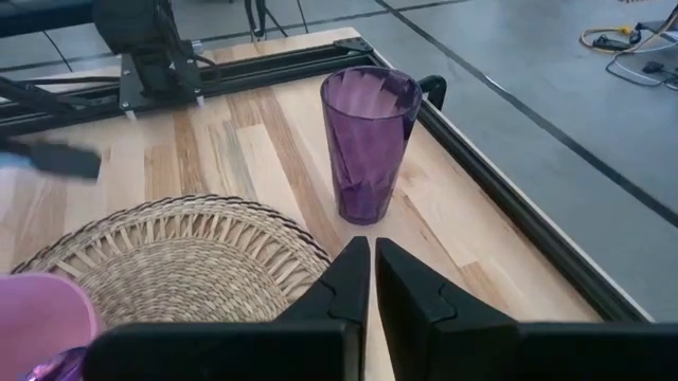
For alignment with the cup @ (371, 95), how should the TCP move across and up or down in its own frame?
right: 1.9 cm and up: 2.7 cm
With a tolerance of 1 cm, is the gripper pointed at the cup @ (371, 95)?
nope
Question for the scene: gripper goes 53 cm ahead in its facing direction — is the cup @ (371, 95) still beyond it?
nope
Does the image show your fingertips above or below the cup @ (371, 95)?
below
